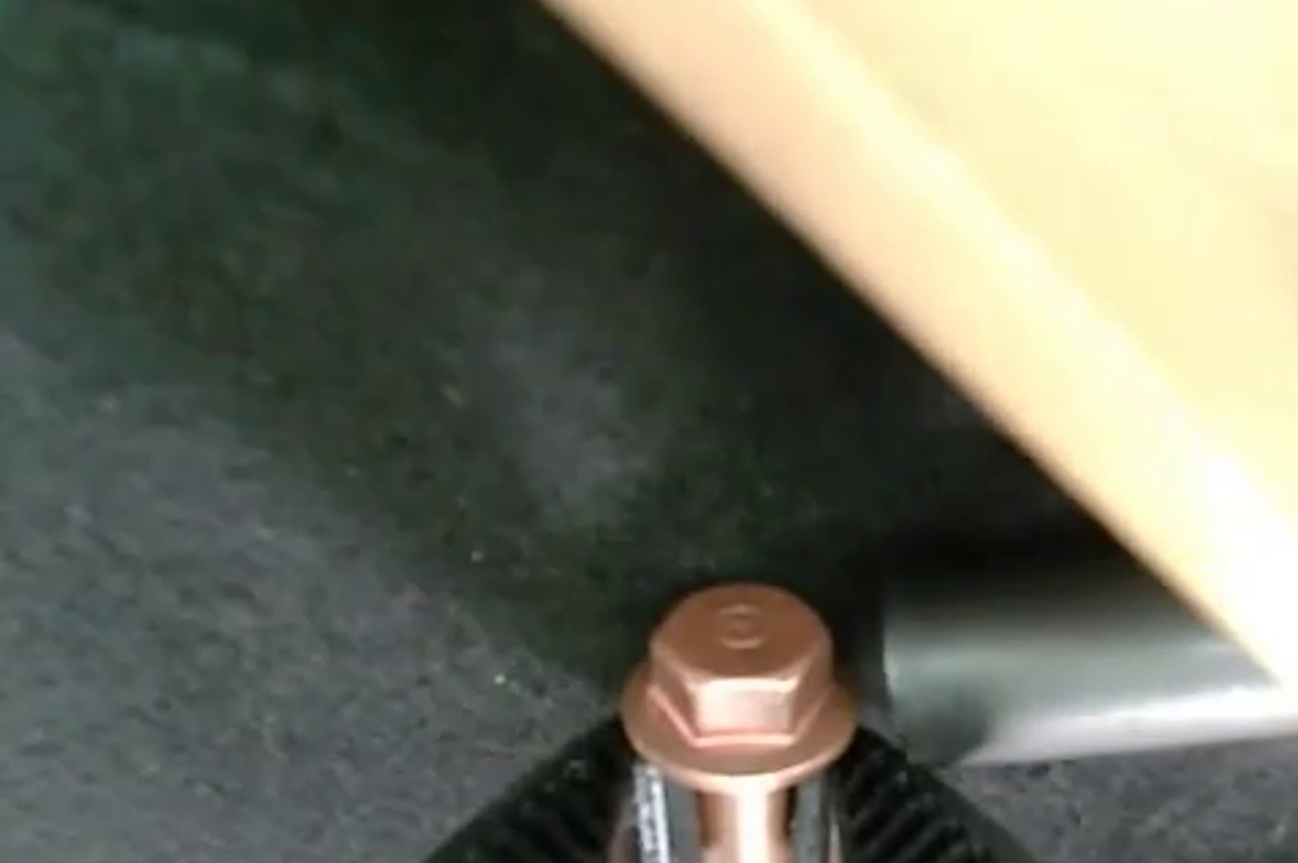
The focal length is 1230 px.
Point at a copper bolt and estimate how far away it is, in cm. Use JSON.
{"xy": [734, 706], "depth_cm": 10.0}
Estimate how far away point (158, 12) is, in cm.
8.7
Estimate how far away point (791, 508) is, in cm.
10.3
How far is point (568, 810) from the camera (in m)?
0.103
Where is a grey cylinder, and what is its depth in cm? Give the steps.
Position in the image: (1030, 660)
Opposite edges: (1067, 560), (1090, 757)
Size in pixels = sqrt((1090 - 1067)^2 + (757 - 560)^2) = 198 px
Real size: about 1.7 cm
Distance = focal length * real size / size in pixels = 1230 * 1.7 / 198 = 10.6 cm
